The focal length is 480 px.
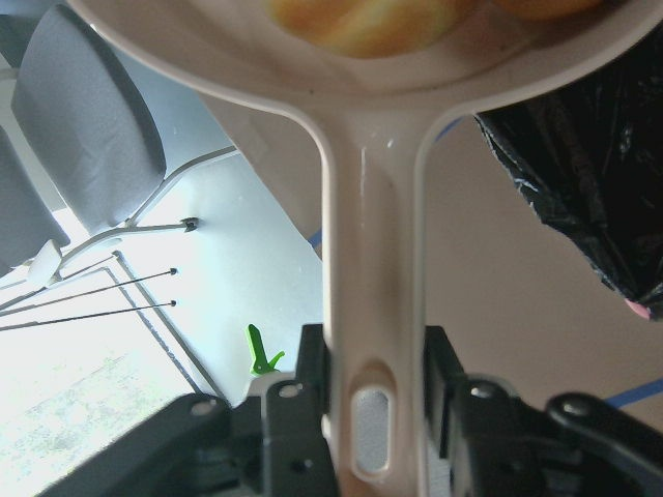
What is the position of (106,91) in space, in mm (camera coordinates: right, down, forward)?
(-571, -388, 1189)

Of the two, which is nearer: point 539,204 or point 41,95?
point 539,204

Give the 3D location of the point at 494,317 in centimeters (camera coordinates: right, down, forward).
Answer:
(12.7, 5.6, 38.5)

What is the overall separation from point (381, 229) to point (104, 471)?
0.294 feet

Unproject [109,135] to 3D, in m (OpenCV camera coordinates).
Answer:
(-0.581, -0.288, 1.226)

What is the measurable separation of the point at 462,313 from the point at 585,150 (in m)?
0.197

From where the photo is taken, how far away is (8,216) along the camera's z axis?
4.238 feet

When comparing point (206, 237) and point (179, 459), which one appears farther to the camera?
point (206, 237)

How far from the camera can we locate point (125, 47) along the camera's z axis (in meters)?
0.127

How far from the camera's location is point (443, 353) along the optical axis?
0.133 meters

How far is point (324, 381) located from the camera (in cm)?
13.1

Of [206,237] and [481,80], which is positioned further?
[206,237]

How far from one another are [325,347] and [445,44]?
0.351ft

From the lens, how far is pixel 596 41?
133mm

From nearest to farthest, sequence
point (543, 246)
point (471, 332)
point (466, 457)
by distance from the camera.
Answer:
point (466, 457) < point (543, 246) < point (471, 332)

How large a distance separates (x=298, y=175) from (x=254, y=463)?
13.77 inches

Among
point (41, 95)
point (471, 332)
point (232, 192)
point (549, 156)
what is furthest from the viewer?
point (232, 192)

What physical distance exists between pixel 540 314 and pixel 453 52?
263 mm

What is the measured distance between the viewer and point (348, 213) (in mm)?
140

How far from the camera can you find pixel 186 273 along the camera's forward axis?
2.152 m

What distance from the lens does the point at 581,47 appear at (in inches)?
5.34

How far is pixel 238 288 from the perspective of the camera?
2012mm

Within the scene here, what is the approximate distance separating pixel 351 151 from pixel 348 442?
0.284ft
